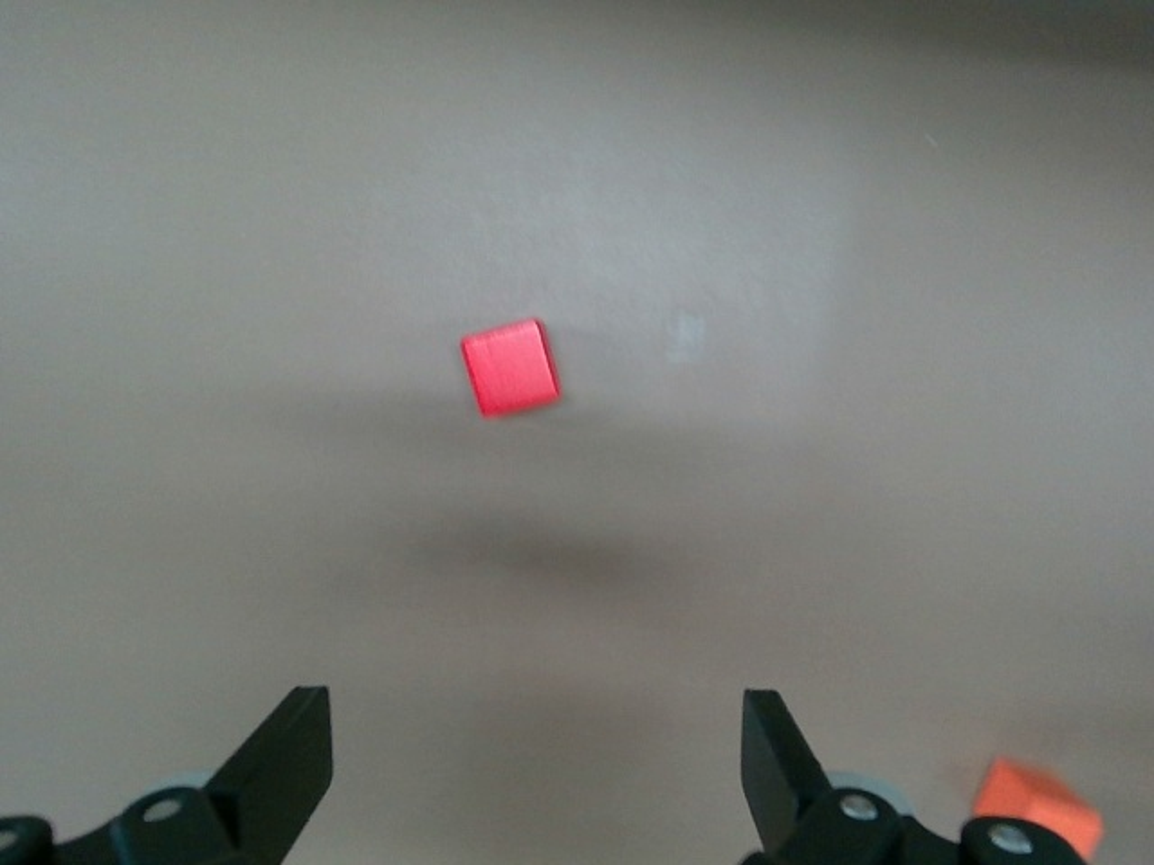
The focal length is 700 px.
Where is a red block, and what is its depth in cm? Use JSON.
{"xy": [509, 366], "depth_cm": 41.8}
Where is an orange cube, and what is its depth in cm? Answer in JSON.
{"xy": [1039, 806], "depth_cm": 47.1}
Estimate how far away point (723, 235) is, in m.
0.452
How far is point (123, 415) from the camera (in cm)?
46.7
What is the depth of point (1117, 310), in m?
0.463
